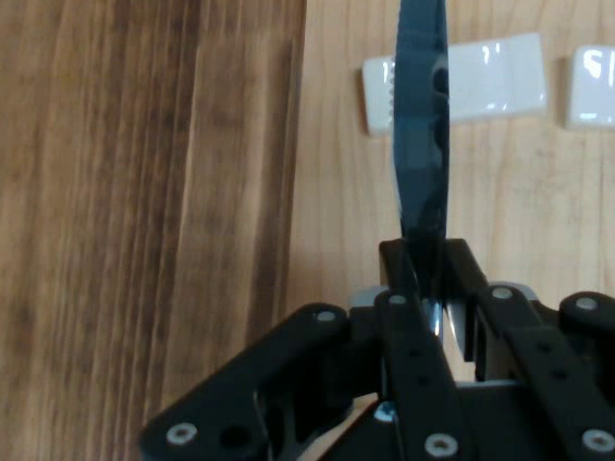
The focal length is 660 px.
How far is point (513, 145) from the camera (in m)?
0.396
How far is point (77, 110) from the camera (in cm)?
32.9
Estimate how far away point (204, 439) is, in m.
0.105
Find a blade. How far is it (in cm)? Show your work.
Pixel: (420, 137)
Edges: (394, 118), (449, 119)
Size in pixels = sqrt((449 - 394)^2 + (119 - 118)^2) = 55 px
Real size ≈ 1.4 cm
Depth = focal length * real size / size in pixels = 660 * 1.4 / 55 = 16.8 cm
